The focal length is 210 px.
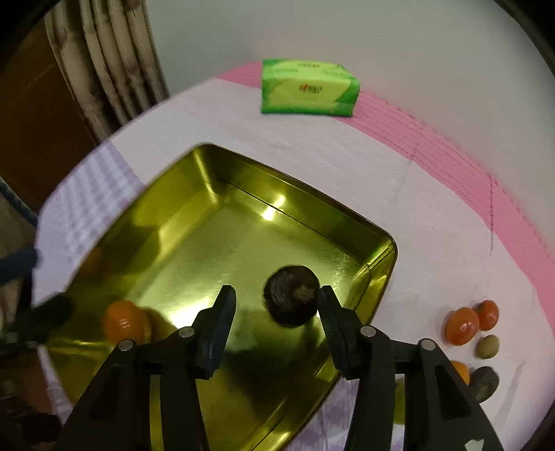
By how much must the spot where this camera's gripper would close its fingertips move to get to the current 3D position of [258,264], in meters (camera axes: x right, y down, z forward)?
(-0.014, -0.014, 0.031)

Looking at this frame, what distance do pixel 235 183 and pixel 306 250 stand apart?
8.7cm

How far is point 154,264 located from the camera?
0.159 metres

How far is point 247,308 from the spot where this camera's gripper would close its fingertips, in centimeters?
3.1

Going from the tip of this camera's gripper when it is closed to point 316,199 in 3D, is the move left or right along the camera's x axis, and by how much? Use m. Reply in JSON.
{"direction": "right", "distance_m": 0.026}

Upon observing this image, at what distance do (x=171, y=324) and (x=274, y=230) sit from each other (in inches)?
4.36

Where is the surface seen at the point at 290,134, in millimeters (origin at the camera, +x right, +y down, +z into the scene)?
(17, -122, 240)

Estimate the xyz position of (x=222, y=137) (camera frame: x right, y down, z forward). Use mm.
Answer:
(-66, -120, 239)

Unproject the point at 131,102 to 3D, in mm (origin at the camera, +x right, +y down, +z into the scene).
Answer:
(-672, -615, 678)

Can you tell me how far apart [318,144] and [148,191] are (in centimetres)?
18.7

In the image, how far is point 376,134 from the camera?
24.9 cm

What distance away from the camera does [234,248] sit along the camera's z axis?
0.546 feet

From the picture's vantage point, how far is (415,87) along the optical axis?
9.46 inches

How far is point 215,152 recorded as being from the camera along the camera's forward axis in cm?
16.4

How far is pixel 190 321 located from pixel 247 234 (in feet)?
0.269

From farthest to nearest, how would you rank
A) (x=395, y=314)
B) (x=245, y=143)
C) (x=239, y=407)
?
(x=245, y=143), (x=395, y=314), (x=239, y=407)

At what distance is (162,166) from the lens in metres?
0.217

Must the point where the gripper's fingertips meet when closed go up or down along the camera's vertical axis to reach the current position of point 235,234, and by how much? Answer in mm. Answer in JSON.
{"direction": "up", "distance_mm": 37}

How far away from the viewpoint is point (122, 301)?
117 millimetres

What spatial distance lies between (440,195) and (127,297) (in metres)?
0.343

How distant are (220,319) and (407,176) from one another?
242mm

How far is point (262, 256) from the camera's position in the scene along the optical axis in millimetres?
164

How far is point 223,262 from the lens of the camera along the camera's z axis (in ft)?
0.529

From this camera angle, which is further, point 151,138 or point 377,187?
point 151,138

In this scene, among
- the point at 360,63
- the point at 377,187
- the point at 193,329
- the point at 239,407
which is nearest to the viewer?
the point at 193,329

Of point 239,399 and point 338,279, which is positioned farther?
point 338,279

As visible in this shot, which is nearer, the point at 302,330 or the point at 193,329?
the point at 193,329
